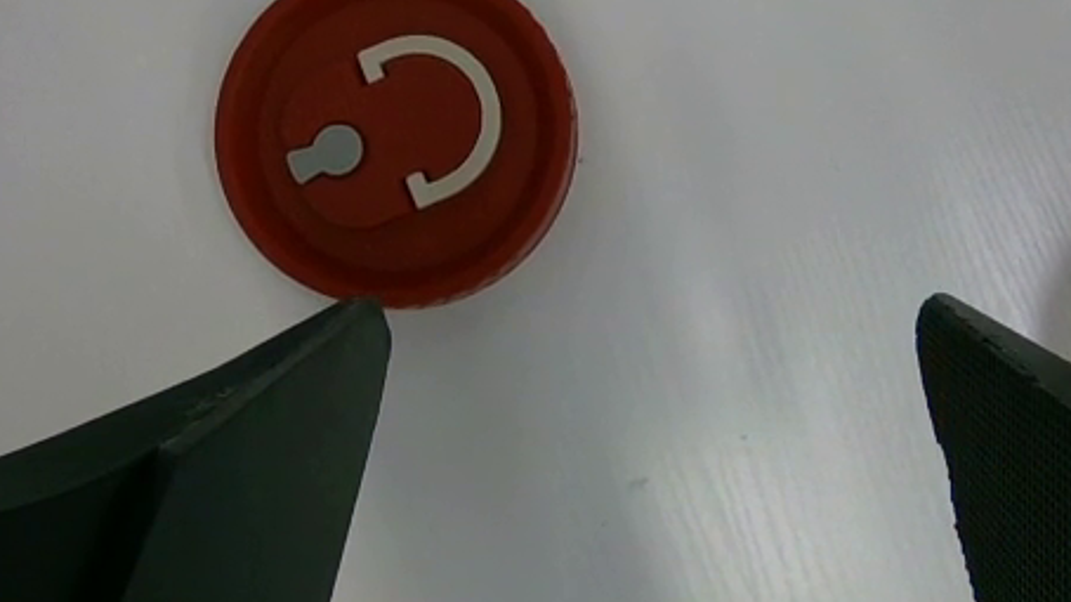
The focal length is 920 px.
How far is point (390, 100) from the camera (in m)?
0.294
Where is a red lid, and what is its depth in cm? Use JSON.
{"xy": [397, 119], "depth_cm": 29.3}
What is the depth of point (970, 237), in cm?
30.6
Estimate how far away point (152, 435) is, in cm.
9.0
